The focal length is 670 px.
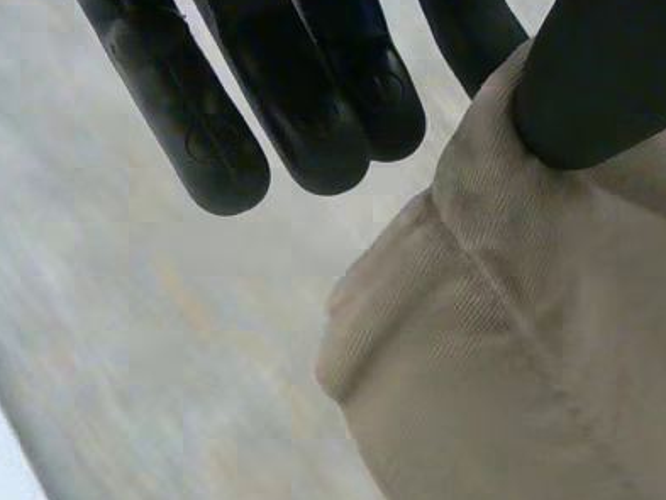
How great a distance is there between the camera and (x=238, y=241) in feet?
2.583

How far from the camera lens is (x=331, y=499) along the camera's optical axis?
72.4cm

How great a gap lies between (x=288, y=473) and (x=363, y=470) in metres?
0.079

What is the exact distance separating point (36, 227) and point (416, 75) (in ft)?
1.588

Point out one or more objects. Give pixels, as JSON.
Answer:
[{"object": "shorts", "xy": [638, 382]}]

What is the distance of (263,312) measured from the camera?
76.9 cm

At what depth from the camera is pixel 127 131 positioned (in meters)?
0.822

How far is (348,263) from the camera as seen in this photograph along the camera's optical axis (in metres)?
0.772

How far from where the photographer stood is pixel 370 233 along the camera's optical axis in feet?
2.551

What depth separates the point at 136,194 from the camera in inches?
31.74

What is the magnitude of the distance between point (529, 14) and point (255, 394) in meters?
0.572

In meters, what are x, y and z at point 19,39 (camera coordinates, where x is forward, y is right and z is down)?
(0.850, -0.389, -0.263)

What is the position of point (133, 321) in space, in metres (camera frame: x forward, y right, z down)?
(0.777, -0.222, 0.078)

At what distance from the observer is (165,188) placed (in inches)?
31.64

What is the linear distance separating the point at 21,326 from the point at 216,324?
21.6 cm
